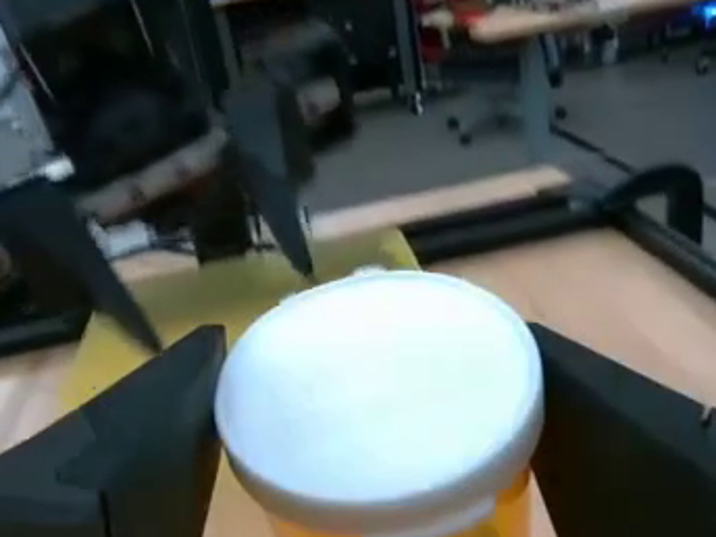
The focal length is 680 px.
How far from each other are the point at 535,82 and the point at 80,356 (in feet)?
9.074

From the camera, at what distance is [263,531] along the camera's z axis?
38.5 cm

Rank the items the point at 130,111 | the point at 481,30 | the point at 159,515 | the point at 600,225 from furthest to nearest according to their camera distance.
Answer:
the point at 481,30 → the point at 600,225 → the point at 130,111 → the point at 159,515

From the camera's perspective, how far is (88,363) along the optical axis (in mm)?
462

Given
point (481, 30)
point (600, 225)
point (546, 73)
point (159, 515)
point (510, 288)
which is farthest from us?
point (546, 73)

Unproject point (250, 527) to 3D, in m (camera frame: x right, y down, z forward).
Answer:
(-0.062, 0.148, 0.389)

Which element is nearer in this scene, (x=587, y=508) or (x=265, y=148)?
(x=587, y=508)

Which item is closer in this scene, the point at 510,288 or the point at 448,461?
the point at 448,461

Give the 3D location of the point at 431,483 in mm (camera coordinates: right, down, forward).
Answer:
(8, 23, 75)

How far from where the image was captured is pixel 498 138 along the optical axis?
3.480 meters

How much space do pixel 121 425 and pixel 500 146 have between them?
3.439 m

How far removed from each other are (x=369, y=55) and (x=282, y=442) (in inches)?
164.34

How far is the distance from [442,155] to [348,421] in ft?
11.126

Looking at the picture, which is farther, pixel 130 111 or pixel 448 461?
pixel 130 111

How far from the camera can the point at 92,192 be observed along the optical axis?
0.253 m

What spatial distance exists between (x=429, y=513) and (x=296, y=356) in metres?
0.027

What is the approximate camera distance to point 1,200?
22.8cm

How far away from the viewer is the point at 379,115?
4338 mm

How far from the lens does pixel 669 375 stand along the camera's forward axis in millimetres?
452

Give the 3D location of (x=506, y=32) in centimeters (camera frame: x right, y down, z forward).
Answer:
(50.8, -81.4, 232.0)

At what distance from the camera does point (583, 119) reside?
365.3 centimetres

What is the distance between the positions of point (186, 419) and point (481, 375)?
3.7 cm

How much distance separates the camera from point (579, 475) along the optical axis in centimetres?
8.7
